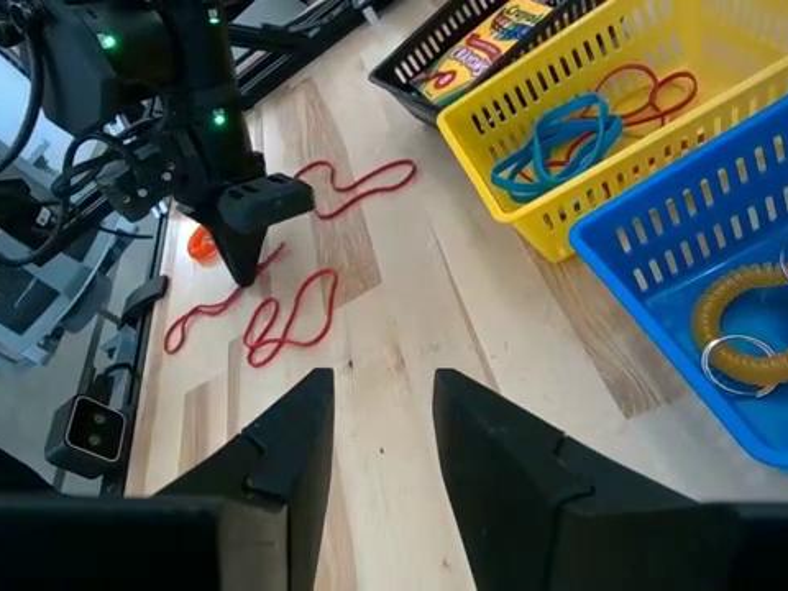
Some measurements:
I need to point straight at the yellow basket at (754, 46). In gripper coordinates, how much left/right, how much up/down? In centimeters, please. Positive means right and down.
(19.1, -8.0)
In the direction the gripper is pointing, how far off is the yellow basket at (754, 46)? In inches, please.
7.4
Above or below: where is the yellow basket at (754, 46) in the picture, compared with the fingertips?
above
